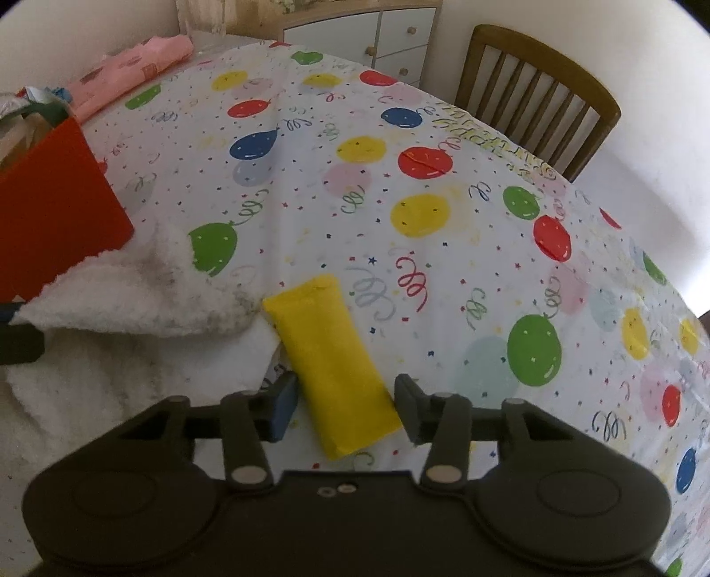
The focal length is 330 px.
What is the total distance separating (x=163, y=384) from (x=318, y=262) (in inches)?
4.54

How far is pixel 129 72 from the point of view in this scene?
30.9cm

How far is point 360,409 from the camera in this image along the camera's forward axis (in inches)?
5.95

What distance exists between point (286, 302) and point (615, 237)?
12.35 inches

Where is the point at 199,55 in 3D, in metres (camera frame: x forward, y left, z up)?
(0.351, 0.223, 0.368)

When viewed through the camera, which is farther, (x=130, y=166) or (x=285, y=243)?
(x=130, y=166)

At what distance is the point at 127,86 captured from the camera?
30.0 centimetres

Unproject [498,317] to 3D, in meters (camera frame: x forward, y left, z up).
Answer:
(0.195, -0.094, -0.009)

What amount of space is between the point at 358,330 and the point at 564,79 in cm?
87.2

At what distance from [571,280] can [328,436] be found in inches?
8.31

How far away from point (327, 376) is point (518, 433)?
102 millimetres

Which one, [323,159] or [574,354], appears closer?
[574,354]

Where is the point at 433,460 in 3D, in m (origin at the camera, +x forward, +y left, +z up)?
(0.061, -0.017, -0.032)

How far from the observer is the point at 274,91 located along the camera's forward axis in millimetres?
300

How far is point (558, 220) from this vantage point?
0.796 feet

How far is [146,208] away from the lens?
0.710 feet

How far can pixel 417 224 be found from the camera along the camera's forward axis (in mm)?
223

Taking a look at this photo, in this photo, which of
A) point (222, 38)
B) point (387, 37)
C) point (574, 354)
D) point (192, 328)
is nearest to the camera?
point (192, 328)

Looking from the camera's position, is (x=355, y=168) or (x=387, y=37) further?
(x=387, y=37)

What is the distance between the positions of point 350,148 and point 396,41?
0.64m

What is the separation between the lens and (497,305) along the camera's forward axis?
19.9 cm

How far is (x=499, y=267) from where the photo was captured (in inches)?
8.39

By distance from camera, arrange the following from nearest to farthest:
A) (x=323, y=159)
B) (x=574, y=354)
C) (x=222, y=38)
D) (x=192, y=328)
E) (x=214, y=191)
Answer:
(x=192, y=328) < (x=574, y=354) < (x=214, y=191) < (x=323, y=159) < (x=222, y=38)
